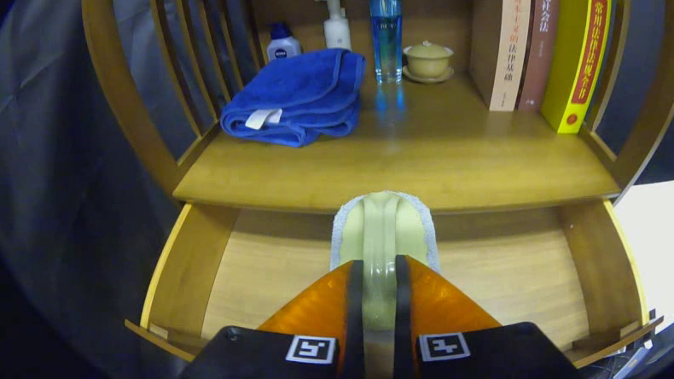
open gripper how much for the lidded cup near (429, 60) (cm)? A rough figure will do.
7 centimeters
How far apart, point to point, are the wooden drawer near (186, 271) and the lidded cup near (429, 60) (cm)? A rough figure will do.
49 centimeters
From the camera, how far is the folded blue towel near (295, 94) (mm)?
331 millimeters
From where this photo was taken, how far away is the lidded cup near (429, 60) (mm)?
418 millimeters
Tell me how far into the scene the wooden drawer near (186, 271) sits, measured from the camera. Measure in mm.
248 millimeters
